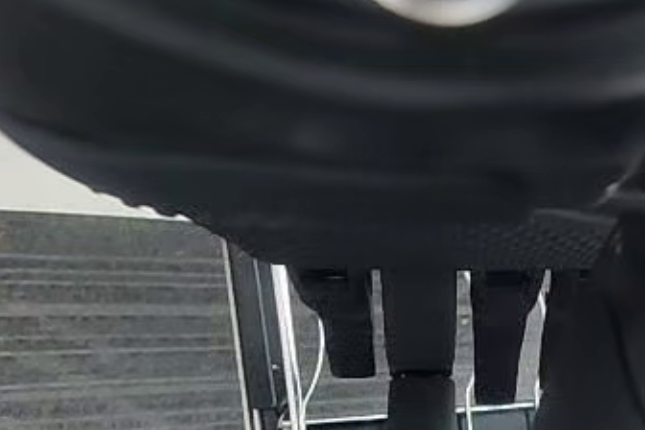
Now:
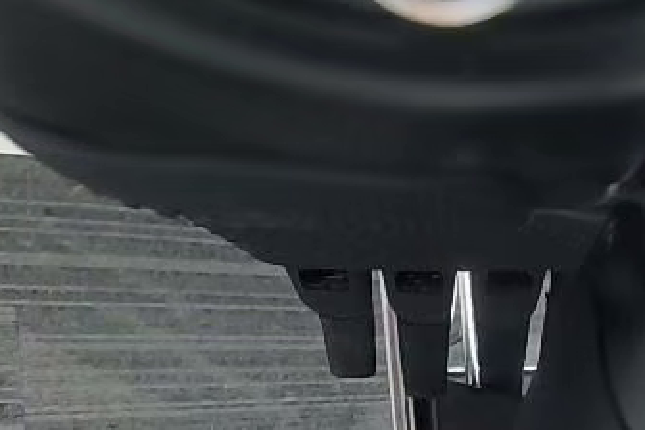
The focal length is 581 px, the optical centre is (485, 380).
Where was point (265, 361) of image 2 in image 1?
[196, 403]
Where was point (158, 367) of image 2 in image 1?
[82, 415]
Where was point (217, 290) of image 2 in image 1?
[144, 333]
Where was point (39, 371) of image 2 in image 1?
out of view
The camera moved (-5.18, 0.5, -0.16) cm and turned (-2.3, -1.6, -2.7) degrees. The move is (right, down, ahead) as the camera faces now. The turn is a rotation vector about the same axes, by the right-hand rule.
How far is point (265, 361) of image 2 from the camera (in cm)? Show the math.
Match in image 1: (196, 403)
Lens distortion: small
With the camera's turn undone = (196, 403) rotated by (2.3, 1.6, 2.7) degrees = (216, 366)
Parallax in x = 216 − 265 = -49 px
Pixels from centre = 216 − 485 = -269 px
Depth = (focal length × move right − pixels from centre × move ahead) ÷ parallax = (581 × (-5.18) − (-269) × (-0.16)) ÷ (-49) = (-3009.58 − 43.04) ÷ (-49) = -3052.62 ÷ (-49) = 62.3 cm
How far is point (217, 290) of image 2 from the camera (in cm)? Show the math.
Match in image 1: (144, 333)
Lens distortion: small
With the camera's turn undone = (144, 333) rotated by (2.3, 1.6, 2.7) degrees = (167, 295)
Parallax in x = 167 − 217 = -50 px
Pixels from centre = 167 − 485 = -318 px
Depth = (focal length × move right − pixels from centre × move ahead) ÷ parallax = (581 × (-5.18) − (-318) × (-0.16)) ÷ (-50) = (-3009.58 − 50.88) ÷ (-50) = -3060.46 ÷ (-50) = 61.2 cm
